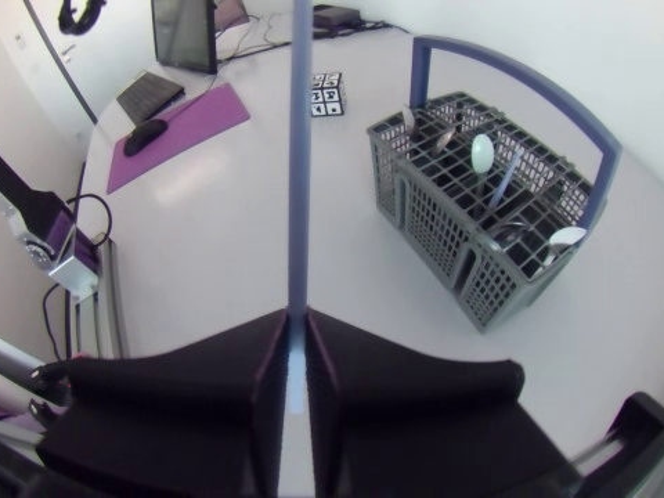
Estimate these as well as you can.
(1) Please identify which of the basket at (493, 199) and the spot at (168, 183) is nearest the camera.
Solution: The basket at (493, 199)
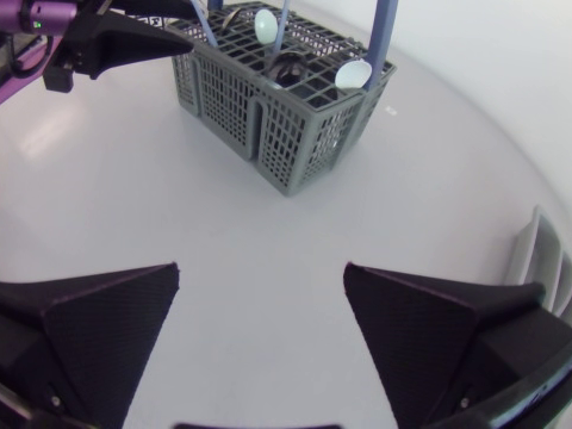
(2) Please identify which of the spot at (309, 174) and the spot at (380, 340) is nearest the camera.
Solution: The spot at (380, 340)
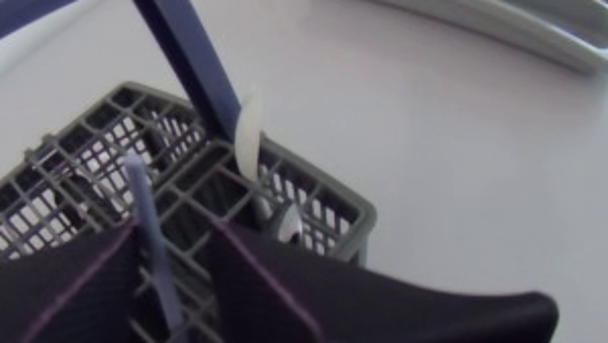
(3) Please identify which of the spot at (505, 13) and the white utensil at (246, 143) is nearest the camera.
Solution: The white utensil at (246, 143)
